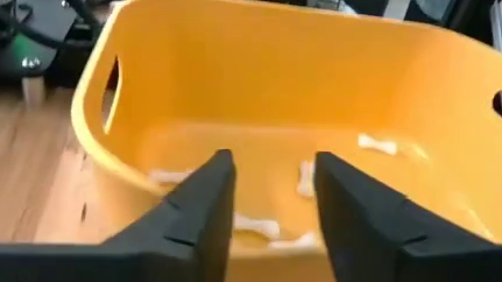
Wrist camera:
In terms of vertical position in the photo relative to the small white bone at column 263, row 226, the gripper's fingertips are further up.
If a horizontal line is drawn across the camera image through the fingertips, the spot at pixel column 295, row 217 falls below it.
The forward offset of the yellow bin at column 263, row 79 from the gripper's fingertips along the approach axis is 11.7 cm.
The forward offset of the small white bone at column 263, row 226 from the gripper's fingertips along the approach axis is 5.1 cm.
